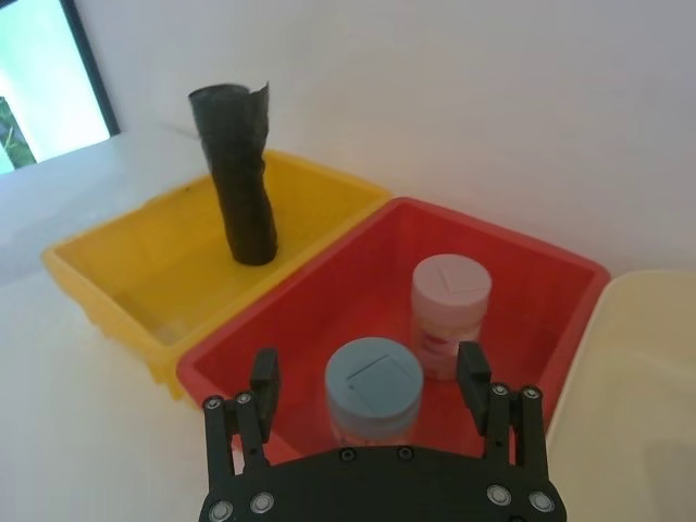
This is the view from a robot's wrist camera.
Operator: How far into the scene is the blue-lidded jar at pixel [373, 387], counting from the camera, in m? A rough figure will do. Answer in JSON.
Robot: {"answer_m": 0.22}
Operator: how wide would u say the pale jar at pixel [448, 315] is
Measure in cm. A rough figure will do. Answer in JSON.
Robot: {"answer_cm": 5}
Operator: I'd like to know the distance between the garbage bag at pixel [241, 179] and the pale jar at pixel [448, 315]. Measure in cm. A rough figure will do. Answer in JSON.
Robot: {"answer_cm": 20}
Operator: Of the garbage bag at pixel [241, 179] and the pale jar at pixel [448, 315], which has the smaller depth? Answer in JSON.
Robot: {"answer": "pale jar"}
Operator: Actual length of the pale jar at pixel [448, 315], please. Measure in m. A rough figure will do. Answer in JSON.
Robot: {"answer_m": 0.09}
